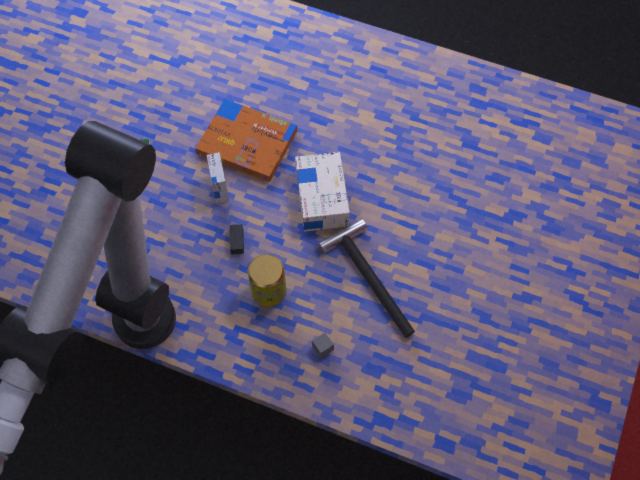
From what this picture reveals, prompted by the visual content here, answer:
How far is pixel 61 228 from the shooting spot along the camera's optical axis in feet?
4.553

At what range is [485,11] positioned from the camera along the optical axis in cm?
301.1

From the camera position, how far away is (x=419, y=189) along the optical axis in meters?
1.962

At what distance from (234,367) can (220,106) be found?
63.0cm

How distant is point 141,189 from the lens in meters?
1.415

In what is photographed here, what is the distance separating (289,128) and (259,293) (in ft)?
1.429

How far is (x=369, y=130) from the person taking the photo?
2.033 meters

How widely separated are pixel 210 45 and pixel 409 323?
2.849 feet

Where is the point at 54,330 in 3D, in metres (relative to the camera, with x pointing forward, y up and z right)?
(1.407, -0.146, -0.428)

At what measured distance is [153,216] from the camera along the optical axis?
1936mm

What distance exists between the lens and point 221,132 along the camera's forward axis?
6.573ft

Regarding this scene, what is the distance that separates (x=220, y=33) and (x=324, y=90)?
311mm

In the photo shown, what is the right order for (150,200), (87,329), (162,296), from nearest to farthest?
(162,296)
(87,329)
(150,200)

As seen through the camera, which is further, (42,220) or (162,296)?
(42,220)

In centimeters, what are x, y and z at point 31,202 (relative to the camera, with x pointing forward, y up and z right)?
(195.4, 8.4, -64.7)

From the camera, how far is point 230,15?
7.186 feet

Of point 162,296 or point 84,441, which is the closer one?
point 162,296
